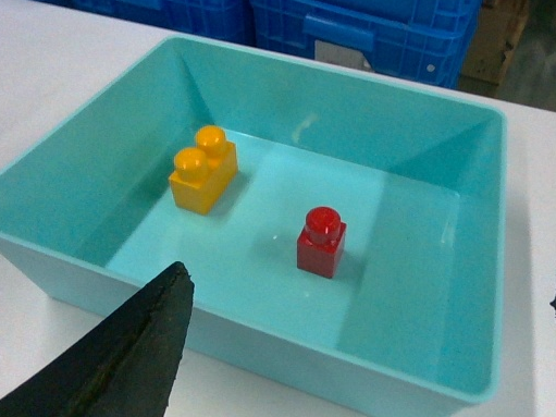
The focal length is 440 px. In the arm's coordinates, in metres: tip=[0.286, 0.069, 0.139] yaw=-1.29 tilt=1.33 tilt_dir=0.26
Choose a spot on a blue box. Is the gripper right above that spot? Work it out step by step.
Blue box: at (270, 345)
Spot straight below the gripper: below the image
Offset right in the image ≈ -0.031 m
Offset up in the image ≈ 0.042 m
Image right, in the arm's axes = (cos(yaw), sin(yaw)) = (cos(-1.29), sin(-1.29)) = (0.277, -0.961)
Image up, in the arm's axes = (-sin(yaw), cos(yaw)) = (0.961, 0.277)
Move = offset right · image right + offset up · image up = -0.031 · (0.277, -0.961) + 0.042 · (0.961, 0.277) = (0.032, 0.041) m
Target = tip + move = (0.286, 0.069) + (0.032, 0.041) = (0.318, 0.110) m
Distance to move = √(0.032² + 0.041²) = 0.052 m
Lined up (within 0.02 m)? 0.052 ≥ 0.02, so no
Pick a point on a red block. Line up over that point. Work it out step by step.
Red block: at (321, 243)
Spot straight below the gripper: below the image
Offset right in the image ≈ -0.004 m
Offset up in the image ≈ 0.138 m
Image right, in the arm's axes = (cos(yaw), sin(yaw)) = (cos(-1.29), sin(-1.29)) = (0.277, -0.961)
Image up, in the arm's axes = (-sin(yaw), cos(yaw)) = (0.961, 0.277)
Move = offset right · image right + offset up · image up = -0.004 · (0.277, -0.961) + 0.138 · (0.961, 0.277) = (0.132, 0.042) m
Target = tip + move = (0.286, 0.069) + (0.132, 0.042) = (0.418, 0.111) m
Distance to move = √(0.132² + 0.042²) = 0.139 m
Lined up to begin with (within 0.02 m)? 0.139 ≥ 0.02, so no
